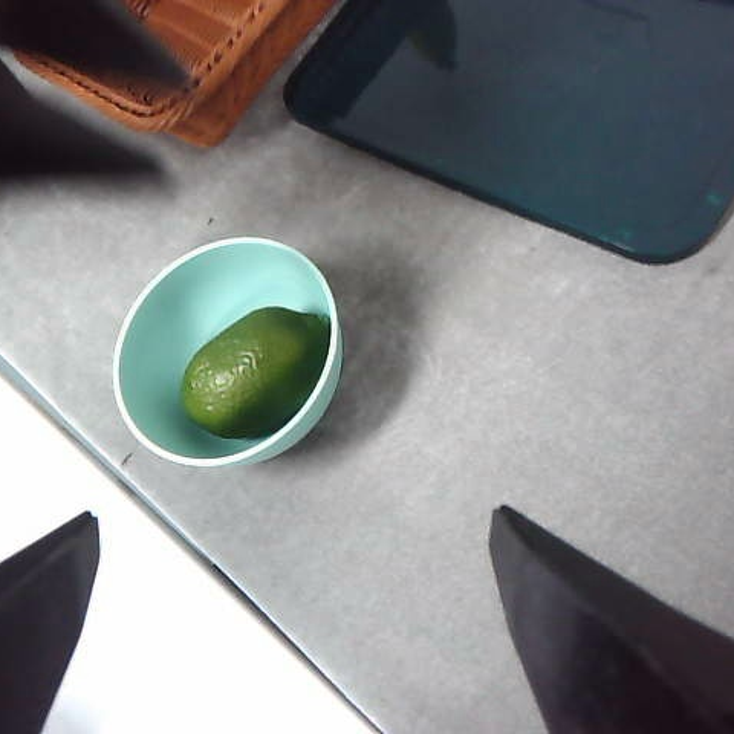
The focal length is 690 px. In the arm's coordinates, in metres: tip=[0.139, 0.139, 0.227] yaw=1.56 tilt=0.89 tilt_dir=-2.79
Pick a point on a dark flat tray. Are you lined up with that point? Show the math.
Dark flat tray: pixel (558, 109)
Where the gripper would land if lowered vertically: (485, 631)
Offset right in the image ≈ 0.067 m
Offset up in the image ≈ 0.259 m
Image right, in the arm's axes = (cos(yaw), sin(yaw)) = (cos(1.56), sin(1.56)) = (0.011, 1.000)
Image up, in the arm's axes = (-sin(yaw), cos(yaw)) = (-1.000, 0.011)
Move = offset right × image right + offset up × image up = 0.067 × (0.011, 1.000) + 0.259 × (-1.000, 0.011) = (-0.258, 0.070) m
New position = tip + move = (0.139, 0.139) + (-0.258, 0.070) = (-0.119, 0.209) m
Length of the move = √((-0.258)² + 0.070²) = 0.267 m
Lined up (within 0.02 m)? 0.267 ≥ 0.02, so no
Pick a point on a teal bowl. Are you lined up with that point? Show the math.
Teal bowl: pixel (150, 331)
Where the gripper would land if lowered vertically: (485, 631)
Offset right in the image ≈ -0.150 m
Offset up in the image ≈ 0.145 m
Image right, in the arm's axes = (cos(yaw), sin(yaw)) = (cos(1.56), sin(1.56)) = (0.011, 1.000)
Image up, in the arm's axes = (-sin(yaw), cos(yaw)) = (-1.000, 0.011)
Move = offset right × image right + offset up × image up = -0.150 × (0.011, 1.000) + 0.145 × (-1.000, 0.011) = (-0.147, -0.148) m
New position = tip + move = (0.139, 0.139) + (-0.147, -0.148) = (-0.008, -0.009) m
Length of the move = √((-0.147)² + (-0.148)²) = 0.209 m
Lined up (within 0.02 m)? 0.209 ≥ 0.02, so no
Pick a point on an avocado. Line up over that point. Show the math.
Avocado: pixel (254, 372)
Where the gripper would land if lowered vertically: (485, 631)
Offset right in the image ≈ -0.086 m
Offset up in the image ≈ 0.110 m
Image right, in the arm's axes = (cos(yaw), sin(yaw)) = (cos(1.56), sin(1.56)) = (0.011, 1.000)
Image up, in the arm's axes = (-sin(yaw), cos(yaw)) = (-1.000, 0.011)
Move = offset right × image right + offset up × image up = -0.086 × (0.011, 1.000) + 0.110 × (-1.000, 0.011) = (-0.111, -0.085) m
New position = tip + move = (0.139, 0.139) + (-0.111, -0.085) = (0.028, 0.054) m
Length of the move = √((-0.111)² + (-0.085)²) = 0.140 m
Lined up to begin with (within 0.02 m)? 0.140 ≥ 0.02, so no
